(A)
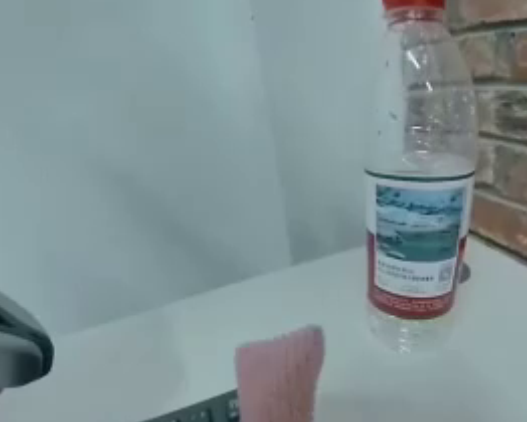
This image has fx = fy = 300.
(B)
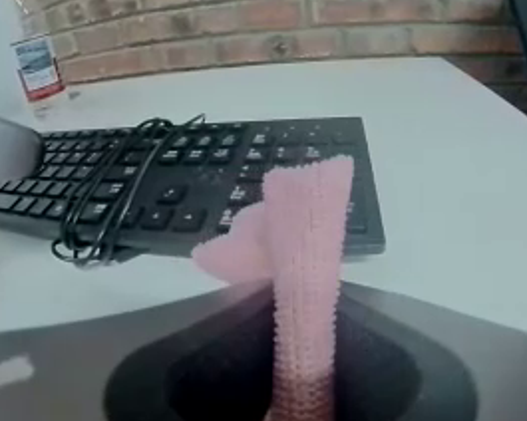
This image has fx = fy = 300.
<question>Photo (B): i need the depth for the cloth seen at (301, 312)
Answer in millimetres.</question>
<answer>88 mm</answer>
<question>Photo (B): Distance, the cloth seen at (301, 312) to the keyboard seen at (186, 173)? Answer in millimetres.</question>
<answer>132 mm</answer>
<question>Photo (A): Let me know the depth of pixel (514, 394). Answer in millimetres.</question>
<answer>131 mm</answer>
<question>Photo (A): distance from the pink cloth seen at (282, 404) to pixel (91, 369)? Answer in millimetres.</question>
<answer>253 mm</answer>
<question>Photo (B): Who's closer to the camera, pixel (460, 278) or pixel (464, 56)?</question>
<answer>Pixel (460, 278)</answer>
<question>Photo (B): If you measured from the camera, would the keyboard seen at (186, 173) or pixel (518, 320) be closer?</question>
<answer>Pixel (518, 320)</answer>
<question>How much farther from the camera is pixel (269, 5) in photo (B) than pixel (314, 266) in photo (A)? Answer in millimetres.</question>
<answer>91 mm</answer>
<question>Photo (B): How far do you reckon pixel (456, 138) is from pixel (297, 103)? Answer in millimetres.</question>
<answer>177 mm</answer>
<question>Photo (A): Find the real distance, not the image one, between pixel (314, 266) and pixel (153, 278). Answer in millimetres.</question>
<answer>258 mm</answer>
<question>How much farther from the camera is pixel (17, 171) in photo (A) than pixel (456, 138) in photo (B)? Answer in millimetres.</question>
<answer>174 mm</answer>
